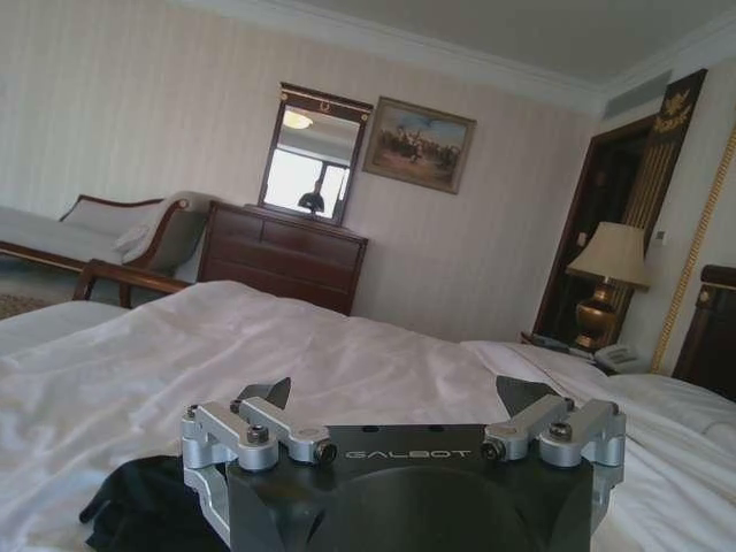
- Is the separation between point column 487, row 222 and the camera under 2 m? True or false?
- false
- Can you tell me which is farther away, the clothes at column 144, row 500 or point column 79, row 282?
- point column 79, row 282
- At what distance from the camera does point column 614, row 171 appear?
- 3.41 m
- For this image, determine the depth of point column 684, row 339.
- 2.03 m
